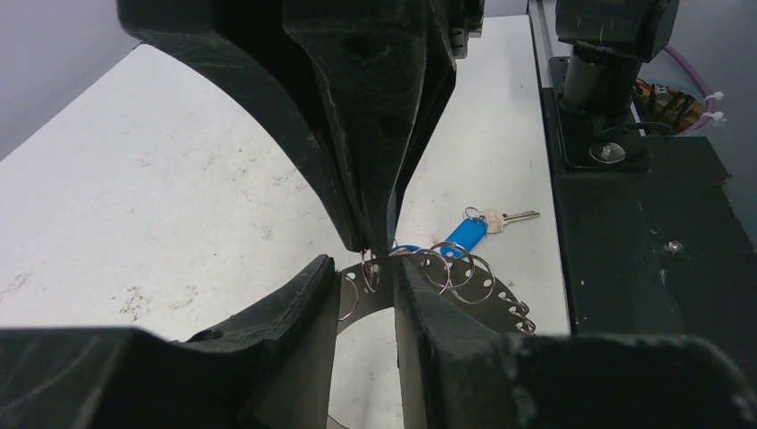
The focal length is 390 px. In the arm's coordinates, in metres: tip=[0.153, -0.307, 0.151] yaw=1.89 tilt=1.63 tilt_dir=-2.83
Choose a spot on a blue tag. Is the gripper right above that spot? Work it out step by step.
Blue tag: pixel (469, 232)
Where the gripper would land: (363, 263)
Offset right in the picture: about 0.061 m
Offset up in the picture: about 0.122 m
Picture right, in the arm's axes = (cos(yaw), sin(yaw)) = (cos(1.89), sin(1.89)) = (-0.314, 0.949)
Picture up, in the arm's axes = (-sin(yaw), cos(yaw)) = (-0.949, -0.314)
Move = offset right * picture right + offset up * picture up = 0.061 * (-0.314, 0.949) + 0.122 * (-0.949, -0.314) = (-0.135, 0.020) m
New position = tip + move = (0.153, -0.307) + (-0.135, 0.020) = (0.018, -0.287) m
Length of the move = sqrt((-0.135)^2 + 0.020^2) = 0.136 m
Lined up (within 0.02 m)? 0.136 >= 0.02, so no
